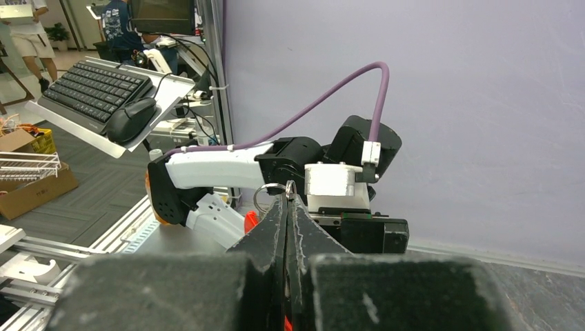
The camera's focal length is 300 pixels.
Question: Let me know how far beyond the spot at pixel (564, 248) the spot at pixel (22, 198) sits along the viewing direction. Give it in inches. Just the number.
Answer: 53.7

Question: What distance separates the spot at pixel (100, 164) from the camera, in inches? Just the number.
Answer: 103.9

Question: distance camera the spot at pixel (259, 153)
Give it in inches. Just the number.
Answer: 15.6

Question: Let me know the depth of the spot at pixel (464, 146). Give it in inches. Just the number.
Answer: 25.3

Question: I'm wondering how far the spot at pixel (143, 63) is from the spot at pixel (22, 198). Give it in inches. Just the number.
Answer: 68.7

